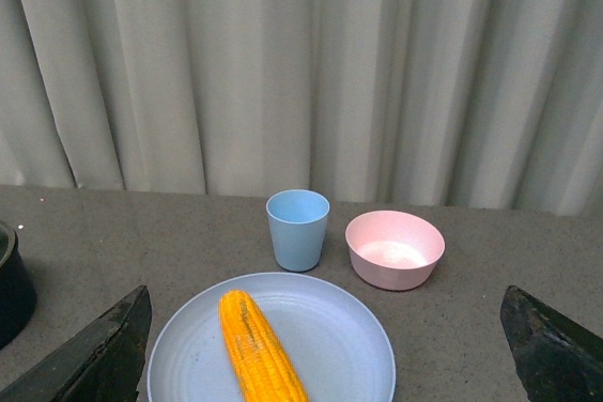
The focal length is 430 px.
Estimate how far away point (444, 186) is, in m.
0.680
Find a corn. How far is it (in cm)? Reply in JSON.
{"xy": [262, 366], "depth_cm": 35.6}
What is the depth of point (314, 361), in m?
0.416
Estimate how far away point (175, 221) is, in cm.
63.7
